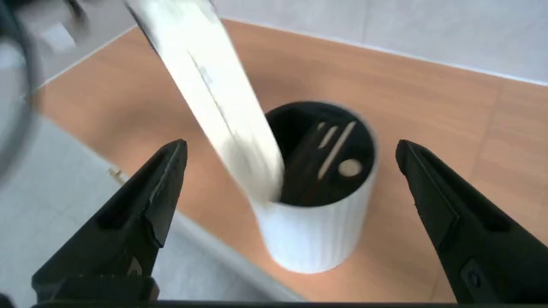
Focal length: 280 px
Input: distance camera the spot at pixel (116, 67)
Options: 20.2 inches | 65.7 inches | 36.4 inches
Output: 36.4 inches
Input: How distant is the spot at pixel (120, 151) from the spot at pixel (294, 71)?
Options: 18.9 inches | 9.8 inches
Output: 18.9 inches
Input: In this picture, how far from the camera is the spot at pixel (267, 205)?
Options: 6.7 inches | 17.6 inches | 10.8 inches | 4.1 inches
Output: 10.8 inches
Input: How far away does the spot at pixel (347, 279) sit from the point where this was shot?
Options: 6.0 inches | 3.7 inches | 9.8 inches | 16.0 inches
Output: 16.0 inches
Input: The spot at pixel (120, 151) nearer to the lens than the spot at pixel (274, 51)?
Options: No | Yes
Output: Yes
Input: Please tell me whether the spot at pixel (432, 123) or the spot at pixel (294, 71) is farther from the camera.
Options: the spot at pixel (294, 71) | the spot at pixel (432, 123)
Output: the spot at pixel (294, 71)
